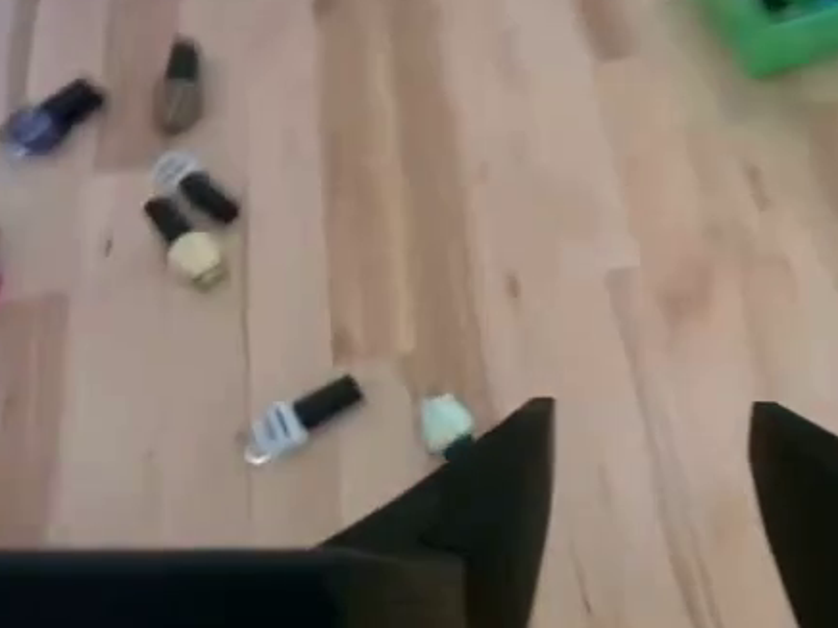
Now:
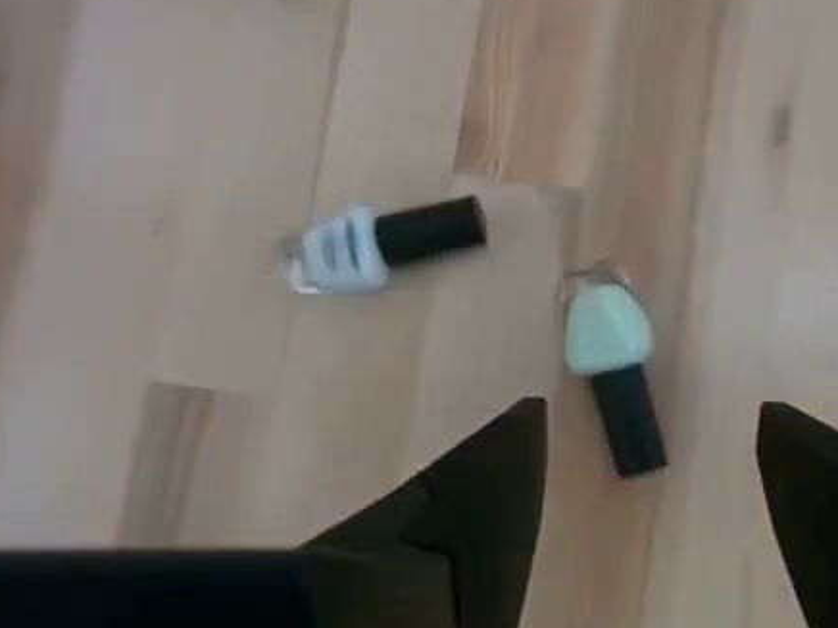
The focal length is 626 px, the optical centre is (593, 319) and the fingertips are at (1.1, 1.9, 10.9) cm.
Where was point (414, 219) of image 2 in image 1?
[316, 397]
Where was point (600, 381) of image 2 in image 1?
[448, 451]
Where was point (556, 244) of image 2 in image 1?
[404, 385]
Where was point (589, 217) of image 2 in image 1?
[419, 364]
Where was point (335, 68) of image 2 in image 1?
[245, 326]
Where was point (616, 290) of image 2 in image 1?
[444, 398]
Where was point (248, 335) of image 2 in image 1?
[224, 502]
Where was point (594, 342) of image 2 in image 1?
[440, 431]
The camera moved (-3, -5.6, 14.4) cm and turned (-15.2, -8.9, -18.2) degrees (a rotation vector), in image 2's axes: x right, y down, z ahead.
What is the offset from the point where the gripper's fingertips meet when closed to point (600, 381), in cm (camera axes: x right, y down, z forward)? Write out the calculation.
In image 1: (448, 451)
Lens distortion: small
Without the rotation = (448, 451) rotated by (15.2, 8.9, 18.2) degrees = (541, 249)
Disparity in y = 249 - 381 = -132 px
Pixels from centre = 249 - 319 = -70 px
Depth = (focal length · move down - pixels from centre · move ahead) / disparity = (626 · (-5.6) - (-70) · 14.4) / (-132) = (-3505.6 - (-1008)) / (-132) = -2497.6 / (-132) = 18.9 cm
Right of the camera = (x - centre x) · depth / focal length = (600 - 593) · 18.9 / 626 = 0.2 cm
Down from the camera = (y - centre y) · depth / focal length = (381 - 319) · 18.9 / 626 = 1.9 cm
From the fingertips = (right, down, depth) - fingertips = (0.2, 1.9, 18.9) - (1.1, 1.9, 10.9) = (-0.9, 0.0, 8.0) cm
Would closing now pinch that exact spot? no
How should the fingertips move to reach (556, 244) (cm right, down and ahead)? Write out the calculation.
In image 1: (404, 385)
Lens distortion: small
Without the rotation = (404, 385) rotated by (15.2, 8.9, 18.2) degrees = (518, 174)
Disparity in y = 174 - 244 = -70 px
Pixels from centre = 174 - 319 = -145 px
Depth = (focal length · move down - pixels from centre · move ahead) / disparity = (626 · (-5.6) - (-145) · 14.4) / (-70) = (-3505.6 - (-2088)) / (-70) = -1417.6 / (-70) = 20.3 cm
Right of the camera = (x - centre x) · depth / focal length = (556 - 593) · 20.3 / 626 = -1.2 cm
Down from the camera = (y - centre y) · depth / focal length = (244 - 319) · 20.3 / 626 = -2.4 cm
From the fingertips = (right, down, depth) - fingertips = (-1.2, -2.4, 20.3) - (1.1, 1.9, 10.9) = (-2.3, -4.3, 9.4) cm
Would closing now pinch that exact spot? no
